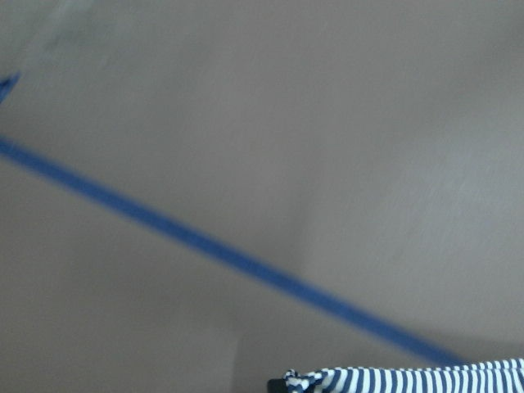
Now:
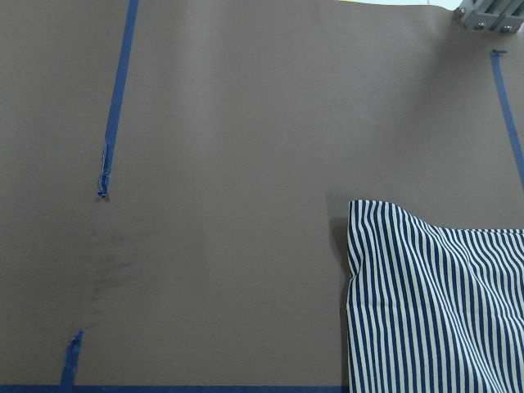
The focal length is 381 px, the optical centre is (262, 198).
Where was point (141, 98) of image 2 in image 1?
out of view
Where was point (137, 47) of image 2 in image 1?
out of view
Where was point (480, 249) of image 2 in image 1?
out of view
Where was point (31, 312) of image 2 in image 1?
out of view
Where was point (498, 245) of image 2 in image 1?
out of view
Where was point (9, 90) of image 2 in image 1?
out of view
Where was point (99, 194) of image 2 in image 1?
out of view
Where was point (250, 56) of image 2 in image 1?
out of view
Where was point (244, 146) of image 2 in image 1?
out of view
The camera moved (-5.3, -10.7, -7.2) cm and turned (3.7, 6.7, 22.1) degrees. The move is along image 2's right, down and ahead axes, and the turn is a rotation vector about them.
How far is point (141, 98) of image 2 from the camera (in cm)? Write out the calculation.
Match in image 1: out of view, so can't triangulate
Estimated depth ≈ 36.4 cm
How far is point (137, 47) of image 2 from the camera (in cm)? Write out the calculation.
Match in image 1: out of view, so can't triangulate
Estimated depth ≈ 38.5 cm
